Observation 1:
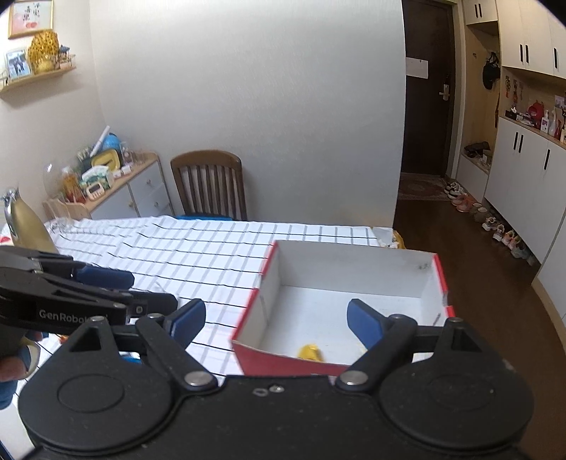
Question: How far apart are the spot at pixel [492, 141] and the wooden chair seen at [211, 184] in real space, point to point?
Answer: 252 cm.

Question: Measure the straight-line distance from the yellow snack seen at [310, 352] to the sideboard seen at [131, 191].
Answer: 104 cm.

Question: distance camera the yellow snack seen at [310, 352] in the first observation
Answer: 32 cm.

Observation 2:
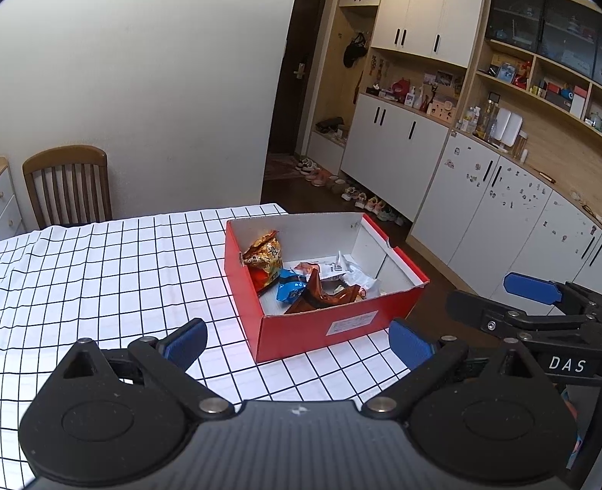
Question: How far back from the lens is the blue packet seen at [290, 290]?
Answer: 41 cm.

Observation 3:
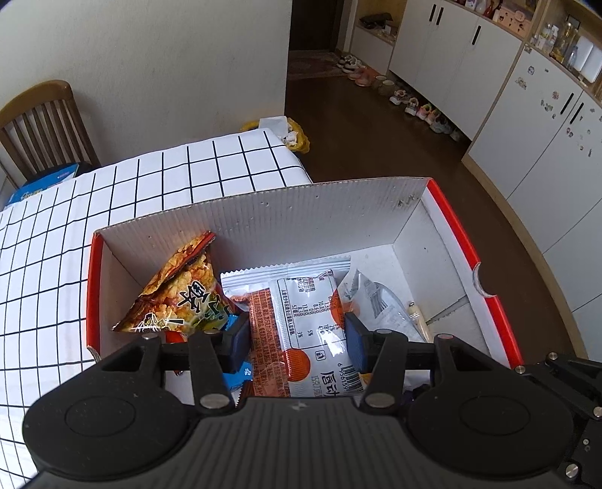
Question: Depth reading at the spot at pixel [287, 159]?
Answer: 33 cm.

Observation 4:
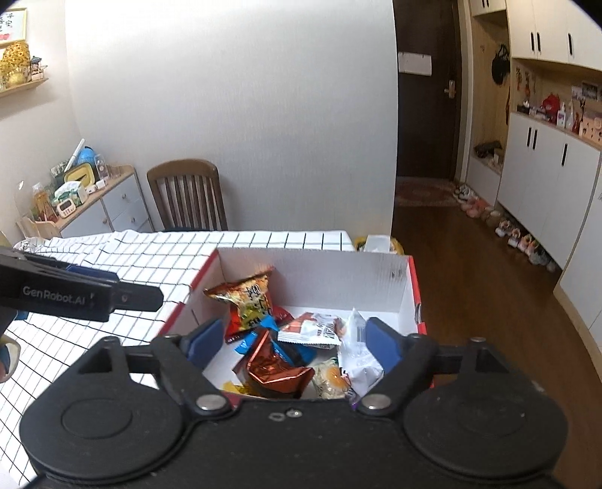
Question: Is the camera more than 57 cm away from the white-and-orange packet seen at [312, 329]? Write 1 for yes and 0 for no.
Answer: 0

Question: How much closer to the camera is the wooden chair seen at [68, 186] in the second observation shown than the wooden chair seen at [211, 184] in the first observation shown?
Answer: 39 cm.

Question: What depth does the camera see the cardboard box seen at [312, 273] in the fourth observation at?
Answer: 36 cm.

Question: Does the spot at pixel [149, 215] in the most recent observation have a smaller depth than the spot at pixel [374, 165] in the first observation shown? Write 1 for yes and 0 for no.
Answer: 0

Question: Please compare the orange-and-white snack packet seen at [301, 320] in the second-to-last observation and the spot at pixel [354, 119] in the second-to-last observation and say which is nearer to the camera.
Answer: The orange-and-white snack packet seen at [301, 320] in the second-to-last observation.

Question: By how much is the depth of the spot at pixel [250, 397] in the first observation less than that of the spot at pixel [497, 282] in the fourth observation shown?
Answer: 126 cm.

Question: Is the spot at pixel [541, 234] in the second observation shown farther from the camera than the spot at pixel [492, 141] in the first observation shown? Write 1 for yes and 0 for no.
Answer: 0

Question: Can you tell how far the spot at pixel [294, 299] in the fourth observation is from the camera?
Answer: 39 cm.

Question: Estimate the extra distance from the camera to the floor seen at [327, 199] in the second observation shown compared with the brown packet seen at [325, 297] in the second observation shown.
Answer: 197 cm.

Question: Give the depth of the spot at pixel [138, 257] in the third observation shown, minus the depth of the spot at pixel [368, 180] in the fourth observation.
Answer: -93 cm.

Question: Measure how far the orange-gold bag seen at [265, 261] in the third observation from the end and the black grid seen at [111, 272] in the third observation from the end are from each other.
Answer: 27 cm.

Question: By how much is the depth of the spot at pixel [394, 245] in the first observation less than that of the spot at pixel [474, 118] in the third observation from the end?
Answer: 31 cm.

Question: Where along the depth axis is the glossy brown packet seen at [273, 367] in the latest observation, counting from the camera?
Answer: 26 cm.

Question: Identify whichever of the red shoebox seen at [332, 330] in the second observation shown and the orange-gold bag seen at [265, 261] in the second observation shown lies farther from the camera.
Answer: The orange-gold bag.

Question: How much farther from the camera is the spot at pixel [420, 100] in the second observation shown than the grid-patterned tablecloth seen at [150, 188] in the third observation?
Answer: 163 cm.

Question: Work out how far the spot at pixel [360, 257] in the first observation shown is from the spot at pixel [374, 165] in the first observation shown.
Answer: 86 cm.

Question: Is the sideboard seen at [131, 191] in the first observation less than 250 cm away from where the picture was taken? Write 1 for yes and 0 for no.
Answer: 1

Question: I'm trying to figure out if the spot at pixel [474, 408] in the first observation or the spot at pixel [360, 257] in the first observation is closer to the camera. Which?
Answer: The spot at pixel [474, 408] in the first observation.

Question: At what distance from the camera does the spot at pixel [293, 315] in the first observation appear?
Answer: 40 cm.

